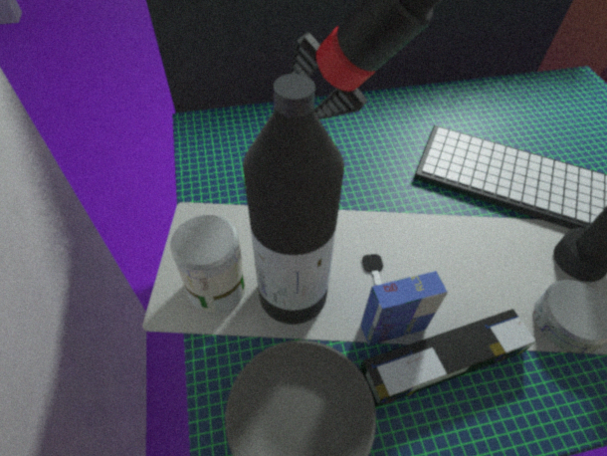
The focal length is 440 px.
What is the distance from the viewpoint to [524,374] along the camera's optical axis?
1.663ft

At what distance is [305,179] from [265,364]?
24.3cm

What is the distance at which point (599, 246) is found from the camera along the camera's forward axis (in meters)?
0.543

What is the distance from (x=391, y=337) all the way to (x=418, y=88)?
520 mm

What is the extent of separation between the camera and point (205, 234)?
481 mm

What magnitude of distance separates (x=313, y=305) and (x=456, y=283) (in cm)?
20.1

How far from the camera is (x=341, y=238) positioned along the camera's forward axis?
2.024ft

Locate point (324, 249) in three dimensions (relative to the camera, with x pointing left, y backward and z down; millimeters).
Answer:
(-21, -428, 21)

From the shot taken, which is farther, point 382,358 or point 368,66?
point 382,358

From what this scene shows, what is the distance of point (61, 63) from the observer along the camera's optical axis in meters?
2.087

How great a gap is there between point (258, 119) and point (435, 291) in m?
0.457

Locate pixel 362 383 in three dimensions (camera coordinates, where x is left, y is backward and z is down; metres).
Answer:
(-0.063, -0.469, 0.167)

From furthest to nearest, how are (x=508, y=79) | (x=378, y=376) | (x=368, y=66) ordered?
(x=508, y=79), (x=378, y=376), (x=368, y=66)

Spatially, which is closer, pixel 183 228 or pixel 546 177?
pixel 183 228

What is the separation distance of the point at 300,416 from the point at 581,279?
41.0 centimetres

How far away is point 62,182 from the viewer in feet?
2.722

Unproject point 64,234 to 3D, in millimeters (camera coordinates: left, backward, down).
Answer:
(439, -801, 12)

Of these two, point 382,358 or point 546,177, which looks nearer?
point 382,358

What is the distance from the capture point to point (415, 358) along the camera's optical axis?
18.86 inches

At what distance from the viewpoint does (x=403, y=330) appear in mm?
513

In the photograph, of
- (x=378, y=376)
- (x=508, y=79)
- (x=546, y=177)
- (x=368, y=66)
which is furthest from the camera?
(x=508, y=79)

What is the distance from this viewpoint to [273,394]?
1.587 feet

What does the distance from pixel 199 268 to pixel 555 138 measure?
653 millimetres
